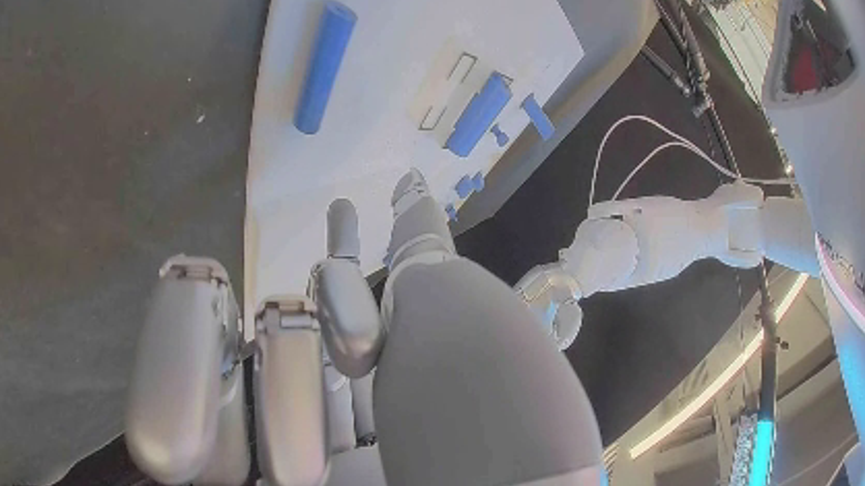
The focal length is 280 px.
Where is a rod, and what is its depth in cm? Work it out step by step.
Position in the image: (327, 67)
Edge pixels: (308, 132), (341, 4)
Span in the image = sqrt((341 - 308)^2 + (132 - 4)^2) = 132 px
Real span: about 5.0 cm
Distance = focal length * real span / span in the image = 280 * 5.0 / 132 = 10.6 cm
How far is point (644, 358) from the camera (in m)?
0.793
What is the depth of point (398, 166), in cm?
24.1
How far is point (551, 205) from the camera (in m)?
0.782
